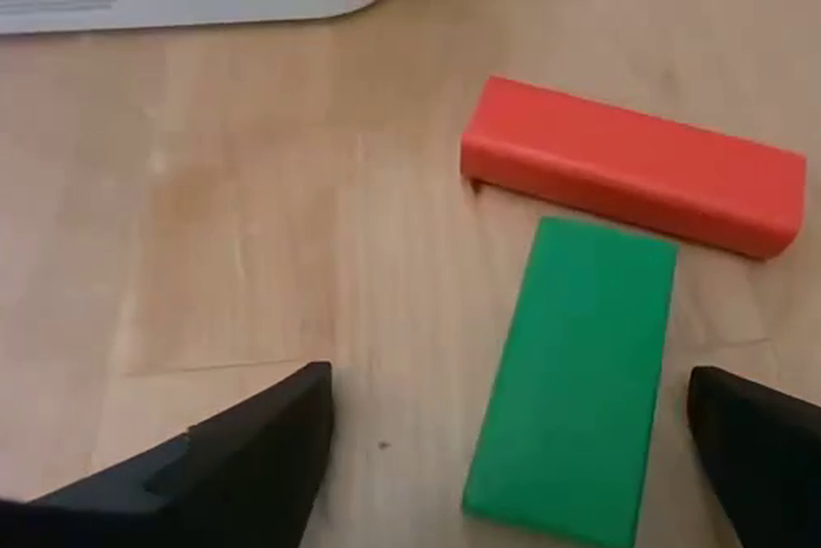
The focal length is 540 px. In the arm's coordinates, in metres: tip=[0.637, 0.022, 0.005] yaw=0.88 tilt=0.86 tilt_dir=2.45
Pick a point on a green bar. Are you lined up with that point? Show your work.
Green bar: pixel (578, 381)
Going straight down, the gripper lands at: (516, 398)
Gap right in the picture ≈ 0.009 m
Gap up in the picture ≈ -0.003 m
Picture right, in the arm's axes = (cos(yaw), sin(yaw)) = (cos(0.88), sin(0.88)) = (0.637, 0.771)
Picture up, in the arm's axes = (-sin(yaw), cos(yaw)) = (-0.771, 0.637)
Move = gap right · picture right + gap up · picture up = 0.009 · (0.637, 0.771) + (-0.003) · (-0.771, 0.637) = (0.008, 0.005) m
New position = tip + move = (0.637, 0.022) + (0.008, 0.005) = (0.645, 0.027) m
Length of the move = √(0.008² + 0.005²) = 0.009 m
Lined up (within 0.02 m)? 0.009 < 0.02, so yes
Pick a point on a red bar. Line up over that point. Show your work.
Red bar: pixel (637, 165)
Going straight down, the gripper lands at: (516, 398)
Gap right in the picture ≈ 0.025 m
Gap up in the picture ≈ 0.043 m
Picture right, in the arm's axes = (cos(yaw), sin(yaw)) = (cos(0.88), sin(0.88)) = (0.637, 0.771)
Picture up, in the arm's axes = (-sin(yaw), cos(yaw)) = (-0.771, 0.637)
Move = gap right · picture right + gap up · picture up = 0.025 · (0.637, 0.771) + 0.043 · (-0.771, 0.637) = (-0.017, 0.047) m
New position = tip + move = (0.637, 0.022) + (-0.017, 0.047) = (0.620, 0.069) m
Length of the move = √((-0.017)² + 0.047²) = 0.050 m
Lined up already (within 0.02 m)? 0.050 ≥ 0.02, so no
